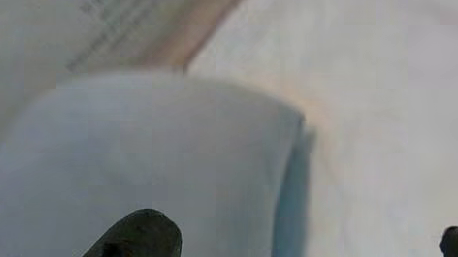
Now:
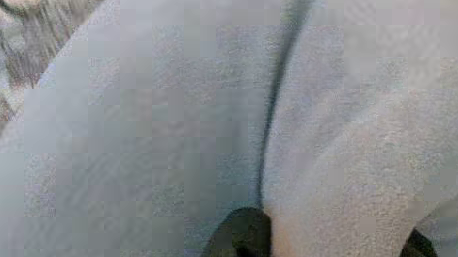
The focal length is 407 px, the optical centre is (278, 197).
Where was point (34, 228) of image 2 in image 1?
out of view
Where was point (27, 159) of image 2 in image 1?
out of view
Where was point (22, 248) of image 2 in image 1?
out of view
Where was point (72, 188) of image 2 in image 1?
out of view
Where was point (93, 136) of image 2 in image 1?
out of view
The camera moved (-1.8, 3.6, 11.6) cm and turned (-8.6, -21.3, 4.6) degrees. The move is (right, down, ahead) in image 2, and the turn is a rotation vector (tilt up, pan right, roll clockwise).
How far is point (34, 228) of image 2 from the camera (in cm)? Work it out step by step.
Match in image 1: out of view, so can't triangulate
Depth: about 8.0 cm
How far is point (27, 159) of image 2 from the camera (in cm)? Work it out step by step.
Match in image 1: out of view, so can't triangulate
Depth: about 8.8 cm
